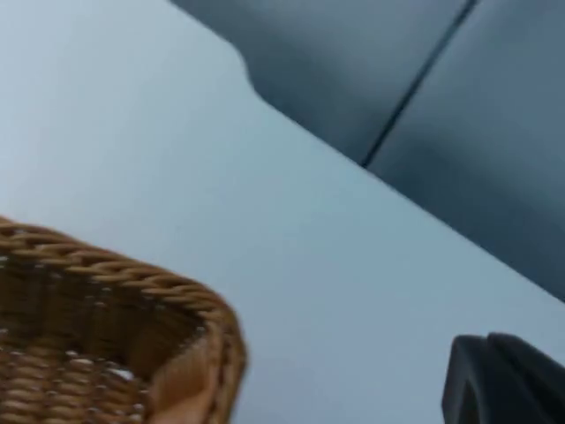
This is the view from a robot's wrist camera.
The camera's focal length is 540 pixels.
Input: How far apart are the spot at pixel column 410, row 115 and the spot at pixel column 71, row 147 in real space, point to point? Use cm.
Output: 27.0 centimeters
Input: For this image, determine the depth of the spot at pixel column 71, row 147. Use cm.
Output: 40.8 centimeters
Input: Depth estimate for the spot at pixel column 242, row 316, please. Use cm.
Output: 37.9 centimeters
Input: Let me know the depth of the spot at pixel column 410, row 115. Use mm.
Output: 449 millimeters
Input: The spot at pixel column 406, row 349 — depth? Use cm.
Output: 39.5 centimeters
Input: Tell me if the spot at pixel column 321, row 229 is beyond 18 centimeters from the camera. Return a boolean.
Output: True
